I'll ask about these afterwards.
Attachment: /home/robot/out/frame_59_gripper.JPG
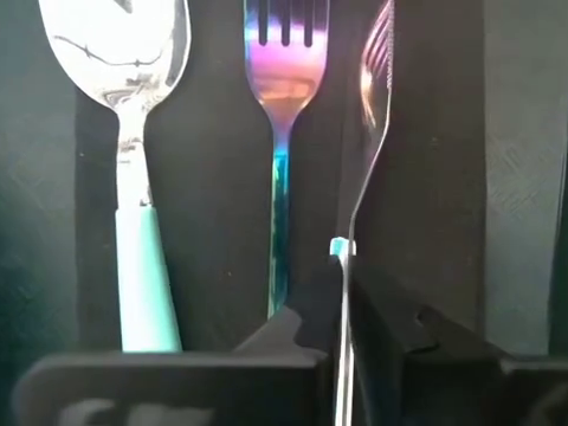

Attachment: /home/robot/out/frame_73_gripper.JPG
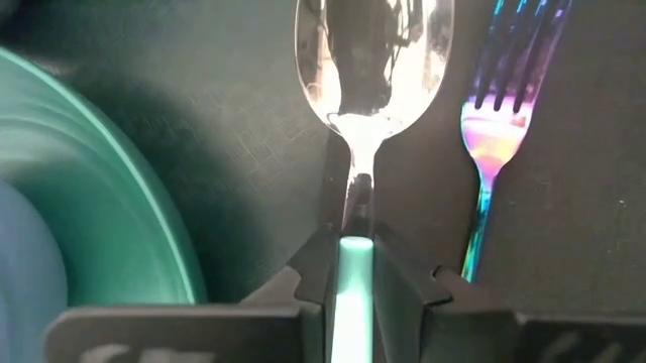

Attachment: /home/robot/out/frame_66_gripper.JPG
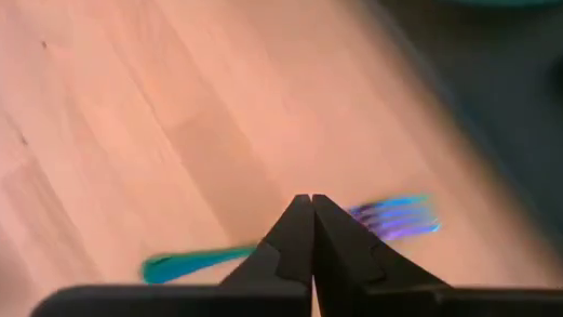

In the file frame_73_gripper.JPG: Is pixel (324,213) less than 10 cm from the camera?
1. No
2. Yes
1
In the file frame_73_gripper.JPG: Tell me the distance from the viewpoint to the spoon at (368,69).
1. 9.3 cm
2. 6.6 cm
1
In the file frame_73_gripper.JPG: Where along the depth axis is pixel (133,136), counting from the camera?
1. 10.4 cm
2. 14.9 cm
2
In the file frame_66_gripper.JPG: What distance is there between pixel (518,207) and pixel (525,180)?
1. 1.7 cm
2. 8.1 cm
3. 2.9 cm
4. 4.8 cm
1
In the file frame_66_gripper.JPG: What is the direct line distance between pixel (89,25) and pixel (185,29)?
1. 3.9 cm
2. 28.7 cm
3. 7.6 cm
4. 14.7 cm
3
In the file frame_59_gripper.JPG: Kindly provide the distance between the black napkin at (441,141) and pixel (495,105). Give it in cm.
1.9 cm
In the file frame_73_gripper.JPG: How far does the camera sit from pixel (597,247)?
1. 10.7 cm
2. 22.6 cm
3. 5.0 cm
1
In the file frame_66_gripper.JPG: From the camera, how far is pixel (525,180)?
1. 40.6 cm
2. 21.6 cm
2
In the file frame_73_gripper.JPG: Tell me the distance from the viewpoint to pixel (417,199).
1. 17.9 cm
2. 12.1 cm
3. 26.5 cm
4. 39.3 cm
2
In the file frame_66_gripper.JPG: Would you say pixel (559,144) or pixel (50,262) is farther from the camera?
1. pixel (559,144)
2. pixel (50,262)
2
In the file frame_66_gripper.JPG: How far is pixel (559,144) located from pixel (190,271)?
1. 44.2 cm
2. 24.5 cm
2
